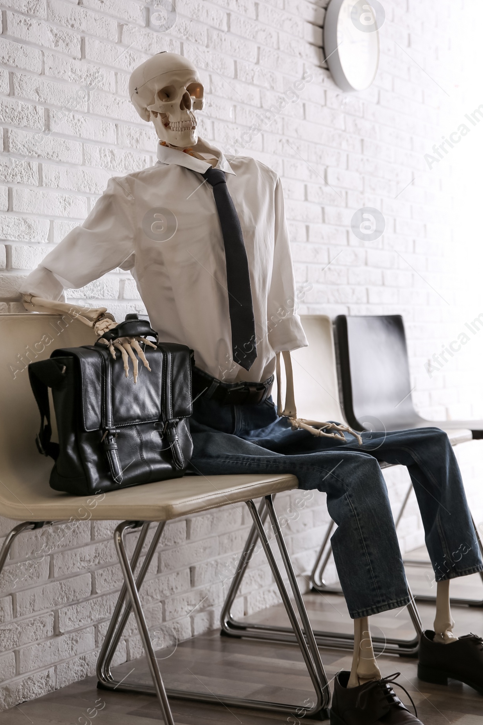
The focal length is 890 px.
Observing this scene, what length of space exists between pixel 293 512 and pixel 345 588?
118 cm

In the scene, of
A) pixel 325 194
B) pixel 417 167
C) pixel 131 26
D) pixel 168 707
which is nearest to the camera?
pixel 168 707

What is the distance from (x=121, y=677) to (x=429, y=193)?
2439 millimetres

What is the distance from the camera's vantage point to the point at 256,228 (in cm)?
201

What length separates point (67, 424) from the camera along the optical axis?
5.13ft

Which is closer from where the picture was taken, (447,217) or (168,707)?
(168,707)

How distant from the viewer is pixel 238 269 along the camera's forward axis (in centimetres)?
191

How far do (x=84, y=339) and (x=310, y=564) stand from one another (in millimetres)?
1377

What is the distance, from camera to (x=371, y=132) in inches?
132

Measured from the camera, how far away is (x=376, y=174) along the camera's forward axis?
11.1 feet

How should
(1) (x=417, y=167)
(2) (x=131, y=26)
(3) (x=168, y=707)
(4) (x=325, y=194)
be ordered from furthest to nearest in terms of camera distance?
(1) (x=417, y=167) → (4) (x=325, y=194) → (2) (x=131, y=26) → (3) (x=168, y=707)

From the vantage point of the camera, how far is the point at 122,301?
7.43ft

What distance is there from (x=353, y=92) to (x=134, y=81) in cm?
144

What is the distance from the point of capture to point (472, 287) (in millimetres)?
4120

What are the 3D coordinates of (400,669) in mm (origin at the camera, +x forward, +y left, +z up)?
(2078, -368, -708)

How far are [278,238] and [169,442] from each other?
0.61 metres

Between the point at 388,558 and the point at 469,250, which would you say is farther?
the point at 469,250

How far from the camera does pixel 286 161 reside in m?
2.84

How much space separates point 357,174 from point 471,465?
4.82 feet

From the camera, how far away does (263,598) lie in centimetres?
271

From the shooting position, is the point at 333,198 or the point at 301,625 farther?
the point at 333,198

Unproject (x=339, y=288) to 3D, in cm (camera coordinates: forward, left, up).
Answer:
(311, -34, 26)

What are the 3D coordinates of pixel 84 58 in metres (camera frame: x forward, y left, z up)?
(2.12, 0.38, 0.73)
